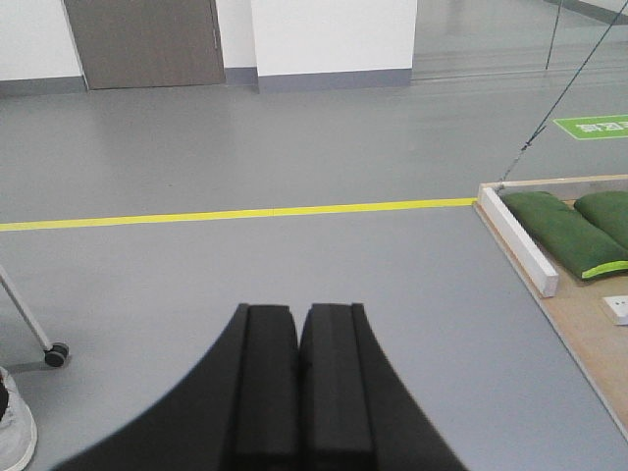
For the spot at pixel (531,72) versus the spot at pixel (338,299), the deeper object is the spot at pixel (531,72).
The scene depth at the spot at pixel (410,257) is 1.57 metres.
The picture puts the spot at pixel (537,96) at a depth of 2.75 metres.
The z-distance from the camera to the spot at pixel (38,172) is 2.31 metres.
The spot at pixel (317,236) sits 1.70 metres from the camera.
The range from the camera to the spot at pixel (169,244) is 1.73 metres.
